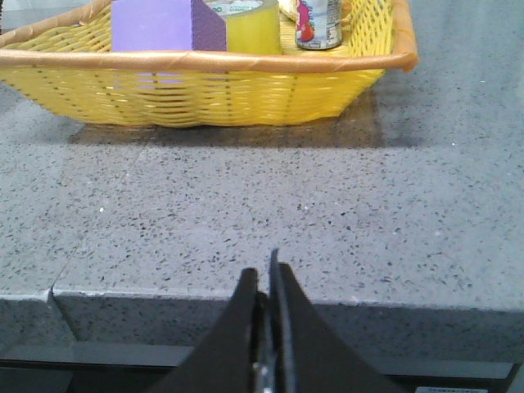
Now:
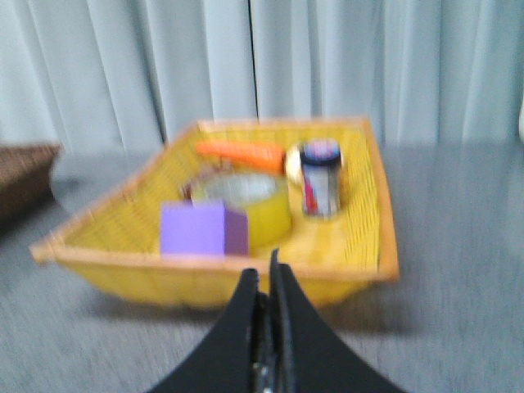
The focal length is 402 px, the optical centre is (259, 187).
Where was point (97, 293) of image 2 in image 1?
[48, 119]
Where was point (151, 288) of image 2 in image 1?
[107, 102]
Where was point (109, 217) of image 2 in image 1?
[55, 32]
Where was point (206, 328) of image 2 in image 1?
[177, 150]
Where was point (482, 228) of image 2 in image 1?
[508, 52]
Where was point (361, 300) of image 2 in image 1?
[362, 119]
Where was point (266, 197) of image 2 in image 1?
[250, 8]
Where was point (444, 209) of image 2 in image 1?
[464, 38]
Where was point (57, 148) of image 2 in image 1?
out of view
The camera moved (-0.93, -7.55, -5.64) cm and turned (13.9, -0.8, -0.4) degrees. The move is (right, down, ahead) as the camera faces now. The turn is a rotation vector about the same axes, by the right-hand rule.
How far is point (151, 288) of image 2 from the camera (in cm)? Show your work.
In image 1: (107, 102)
Lens distortion: small
Without the rotation = (107, 102) rotated by (-13.9, 0.8, 0.4) degrees = (117, 200)
Parallax in y = 200 - 288 = -88 px
Pixels from centre = 200 - 187 = 13 px
Depth = (focal length * move down - pixels from centre * move ahead) / parallax = (402 * (-7.55) - 13 * (-5.64)) / (-88) = (-3035.1 - (-73.32)) / (-88) = -2961.78 / (-88) = 33.7 cm
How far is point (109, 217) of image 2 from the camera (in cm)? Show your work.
In image 1: (55, 32)
Lens distortion: small
Without the rotation = (55, 32) rotated by (-13.9, 0.8, 0.4) degrees = (75, 136)
Parallax in y = 136 - 217 = -81 px
Pixels from centre = 136 - 187 = -51 px
Depth = (focal length * move down - pixels from centre * move ahead) / parallax = (402 * (-7.55) - (-51) * (-5.64)) / (-81) = (-3035.1 - 287.64) / (-81) = -3322.74 / (-81) = 41.0 cm
